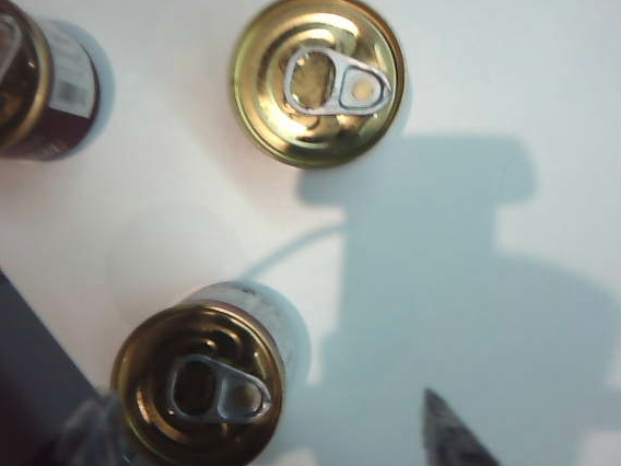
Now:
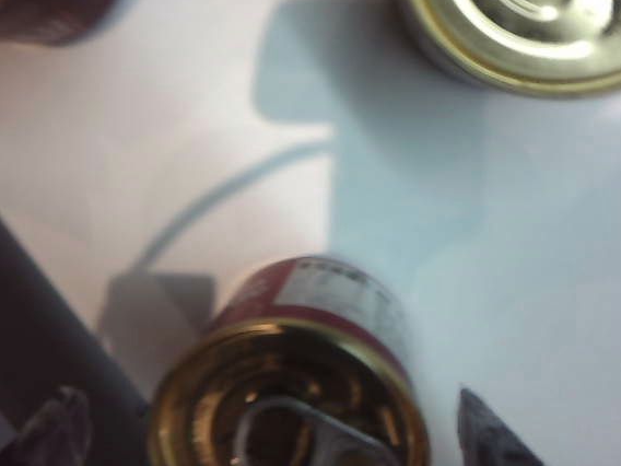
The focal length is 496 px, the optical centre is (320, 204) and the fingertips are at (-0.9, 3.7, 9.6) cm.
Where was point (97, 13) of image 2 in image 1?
[77, 140]
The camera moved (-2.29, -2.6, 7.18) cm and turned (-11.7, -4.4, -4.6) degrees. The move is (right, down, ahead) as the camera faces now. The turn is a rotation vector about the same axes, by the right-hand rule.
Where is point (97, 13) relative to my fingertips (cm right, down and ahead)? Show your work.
Same point in image 1: (77, 140)
Lens distortion: small
Without the rotation = (77, 140) rotated by (11.7, 4.4, 4.6) degrees = (122, 18)
Disparity in x = 122 - 97 = 25 px
Pixels from centre = 122 - 320 = -198 px
Depth = (focal length * move right - pixels from centre * move ahead) / disparity = (496 * (-2.29) - (-198) * 7.18) / 25 = (-1135.84 - (-1421.64)) / 25 = 285.8 / 25 = 11.4 cm
Right of the camera = (x - centre x) * depth / focal length = (97 - 320) * 11.4 / 496 = -5.1 cm
Down from the camera = (y - centre y) * depth / focal length = (13 - 204) * 11.4 / 496 = -4.4 cm
From the fingertips = (right, down, depth) - fingertips = (-5.1, -4.4, 11.4) - (-0.9, 3.7, 9.6) = (-4.2, -8.1, 1.8) cm
Between the fingers? no
